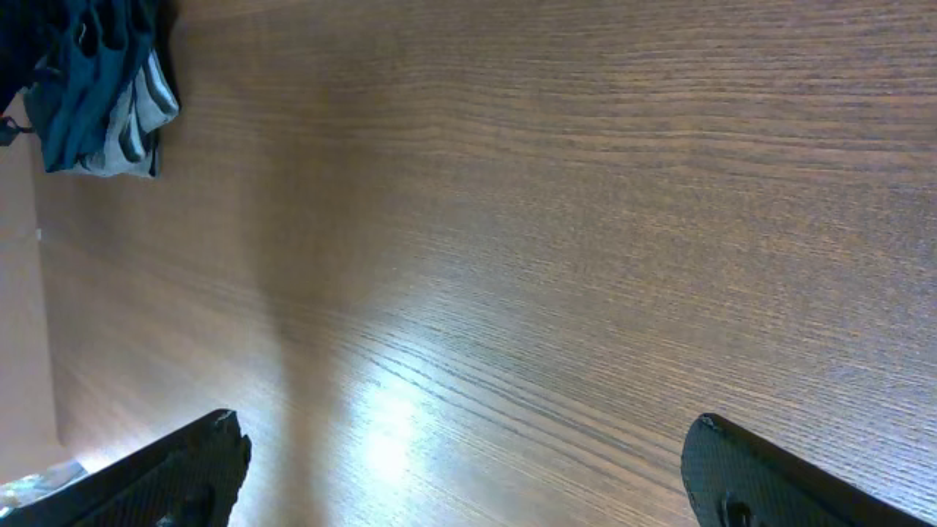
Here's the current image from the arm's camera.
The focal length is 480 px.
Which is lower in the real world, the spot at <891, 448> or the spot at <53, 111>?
spot at <891, 448>
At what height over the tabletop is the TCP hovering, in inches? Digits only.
7
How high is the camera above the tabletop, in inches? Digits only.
10
